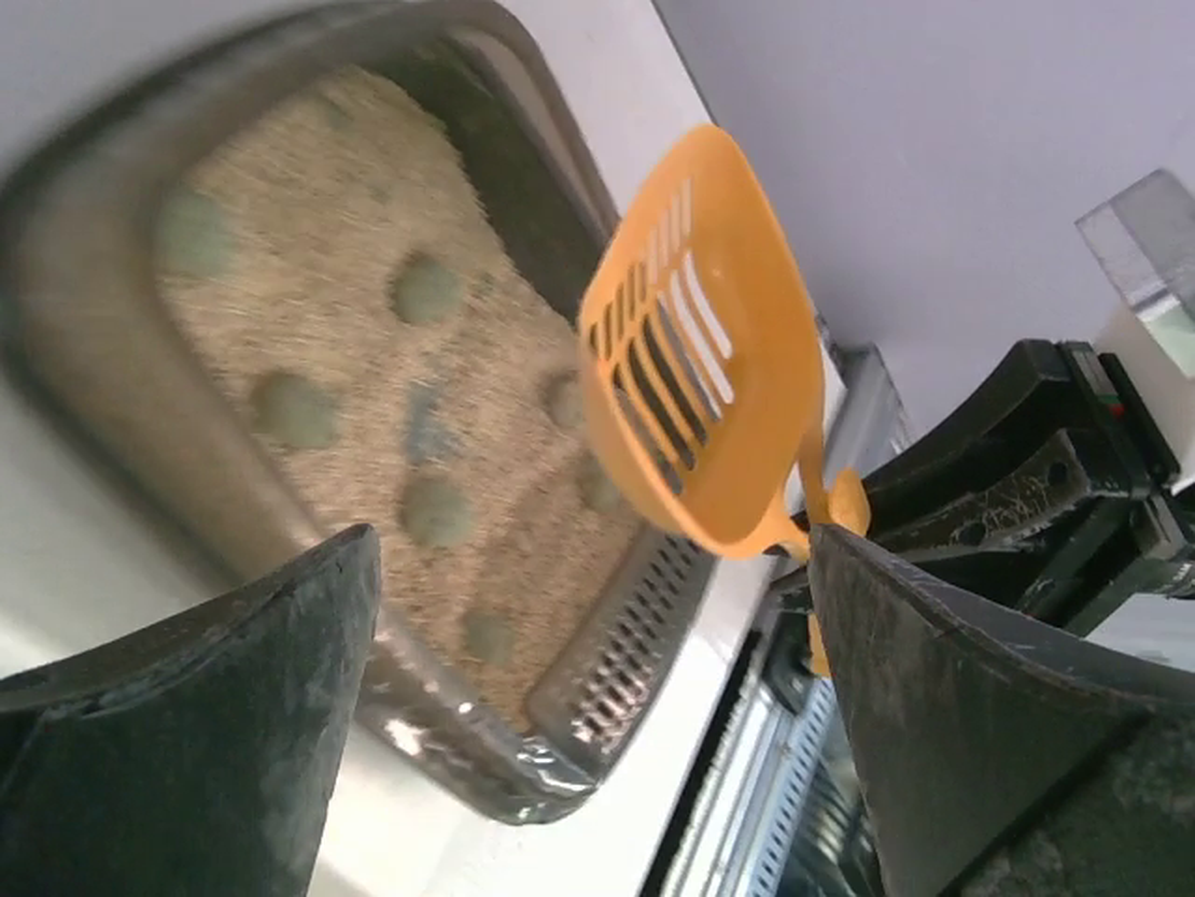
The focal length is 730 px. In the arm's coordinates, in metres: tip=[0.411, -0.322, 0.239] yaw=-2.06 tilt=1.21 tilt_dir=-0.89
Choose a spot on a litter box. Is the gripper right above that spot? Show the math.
Litter box: pixel (109, 363)
Where the gripper would land: (215, 559)
Gap right in the picture ~ -0.060 m
Gap up in the picture ~ 0.054 m
Picture right, in the arm's axes = (cos(yaw), sin(yaw)) = (cos(-2.06), sin(-2.06)) = (-0.470, -0.883)
Picture up, in the arm's axes = (-sin(yaw), cos(yaw)) = (0.883, -0.470)
Move = gap right * picture right + gap up * picture up = -0.060 * (-0.470, -0.883) + 0.054 * (0.883, -0.470) = (0.076, 0.028) m
Goal = tip + move = (0.411, -0.322) + (0.076, 0.028) = (0.487, -0.294) m
Length of the move = sqrt(0.076**2 + 0.028**2) = 0.081 m
Lined up (within 0.02 m)? 0.081 >= 0.02, so no
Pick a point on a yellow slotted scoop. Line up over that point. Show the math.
Yellow slotted scoop: pixel (702, 387)
Where the gripper would land: (215, 559)
Gap right in the picture ~ 0.092 m
Gap up in the picture ~ 0.056 m
Picture right, in the arm's axes = (cos(yaw), sin(yaw)) = (cos(-2.06), sin(-2.06)) = (-0.470, -0.883)
Picture up, in the arm's axes = (-sin(yaw), cos(yaw)) = (0.883, -0.470)
Move = gap right * picture right + gap up * picture up = 0.092 * (-0.470, -0.883) + 0.056 * (0.883, -0.470) = (0.006, -0.108) m
Goal = tip + move = (0.411, -0.322) + (0.006, -0.108) = (0.417, -0.430) m
Length of the move = sqrt(0.006**2 + (-0.108)**2) = 0.108 m
Already lined up (within 0.02 m)? 0.108 >= 0.02, so no
